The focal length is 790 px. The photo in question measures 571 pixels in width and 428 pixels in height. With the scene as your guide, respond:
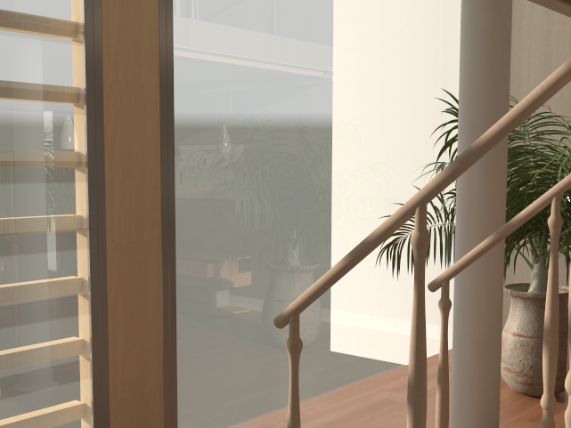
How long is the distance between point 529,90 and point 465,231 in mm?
3656

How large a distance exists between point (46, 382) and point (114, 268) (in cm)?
64

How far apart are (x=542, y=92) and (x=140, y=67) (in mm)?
2598

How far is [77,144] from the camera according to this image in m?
3.74

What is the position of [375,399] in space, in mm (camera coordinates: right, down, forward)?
(602, 1240, 5244)

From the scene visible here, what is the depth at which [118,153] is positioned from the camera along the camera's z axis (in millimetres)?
3922

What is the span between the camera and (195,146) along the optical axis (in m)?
4.34

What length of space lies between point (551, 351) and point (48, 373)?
224 cm

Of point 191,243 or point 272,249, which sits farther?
point 272,249

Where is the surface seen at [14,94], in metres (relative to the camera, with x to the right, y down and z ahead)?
(-1.19, -0.52, 3.48)

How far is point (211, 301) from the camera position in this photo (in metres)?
4.48

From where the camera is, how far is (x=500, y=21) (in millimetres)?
3169

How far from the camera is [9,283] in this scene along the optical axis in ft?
11.4

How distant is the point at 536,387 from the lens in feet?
17.1

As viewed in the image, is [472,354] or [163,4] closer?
[472,354]

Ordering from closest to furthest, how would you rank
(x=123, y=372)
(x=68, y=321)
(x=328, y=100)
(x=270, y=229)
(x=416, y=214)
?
(x=416, y=214), (x=68, y=321), (x=123, y=372), (x=270, y=229), (x=328, y=100)

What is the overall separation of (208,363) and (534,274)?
7.67 feet

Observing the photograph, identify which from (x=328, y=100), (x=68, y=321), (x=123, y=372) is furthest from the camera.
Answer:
(x=328, y=100)

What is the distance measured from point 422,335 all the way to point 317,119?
326 centimetres

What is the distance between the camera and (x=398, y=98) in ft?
19.4

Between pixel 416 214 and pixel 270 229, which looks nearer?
pixel 416 214

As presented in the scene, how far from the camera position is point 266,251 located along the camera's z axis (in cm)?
484

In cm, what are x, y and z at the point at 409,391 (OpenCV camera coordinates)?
(33, 47, 207)
